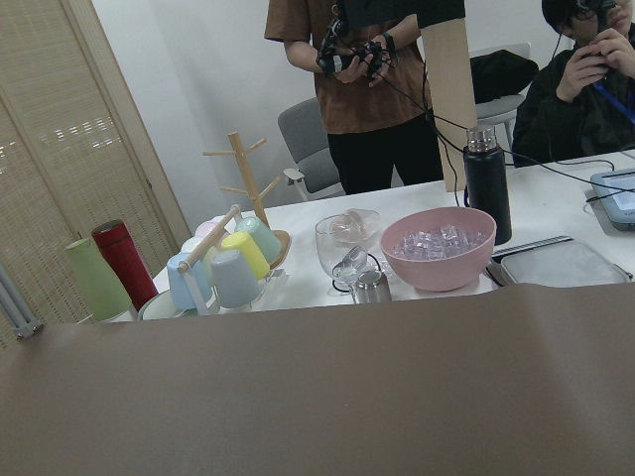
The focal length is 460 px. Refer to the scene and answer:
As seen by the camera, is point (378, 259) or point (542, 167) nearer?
point (378, 259)

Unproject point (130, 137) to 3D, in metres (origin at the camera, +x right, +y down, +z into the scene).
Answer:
(-0.782, -0.431, 1.924)

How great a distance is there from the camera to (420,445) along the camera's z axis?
42.9 centimetres

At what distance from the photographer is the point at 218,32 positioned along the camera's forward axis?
7.848ft

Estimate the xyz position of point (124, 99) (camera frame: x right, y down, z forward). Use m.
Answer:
(-0.814, -0.593, 1.939)

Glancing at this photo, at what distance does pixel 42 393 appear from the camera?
668mm

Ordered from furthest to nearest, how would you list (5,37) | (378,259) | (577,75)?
(5,37) → (577,75) → (378,259)

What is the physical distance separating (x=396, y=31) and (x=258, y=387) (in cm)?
113.4

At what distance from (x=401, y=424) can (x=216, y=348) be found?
11.87 inches

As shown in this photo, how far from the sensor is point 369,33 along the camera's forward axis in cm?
135.9

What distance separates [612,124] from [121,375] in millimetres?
1293

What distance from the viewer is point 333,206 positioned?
1.29m

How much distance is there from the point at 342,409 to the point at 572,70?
1.01 m

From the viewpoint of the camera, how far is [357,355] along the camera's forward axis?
0.56 m

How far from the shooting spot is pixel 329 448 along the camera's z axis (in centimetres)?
45.2

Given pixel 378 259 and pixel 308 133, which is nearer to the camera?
pixel 378 259

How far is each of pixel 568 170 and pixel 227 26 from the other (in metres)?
1.90

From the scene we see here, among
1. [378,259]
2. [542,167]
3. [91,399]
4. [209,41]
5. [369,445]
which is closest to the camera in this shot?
[369,445]

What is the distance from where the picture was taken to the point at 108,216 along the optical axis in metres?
1.75

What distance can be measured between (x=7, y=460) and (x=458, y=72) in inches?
41.62

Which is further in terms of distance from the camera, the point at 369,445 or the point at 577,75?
the point at 577,75

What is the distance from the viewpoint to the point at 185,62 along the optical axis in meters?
2.49

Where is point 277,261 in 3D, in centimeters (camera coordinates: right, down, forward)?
(-9.3, 4.7, 105.4)
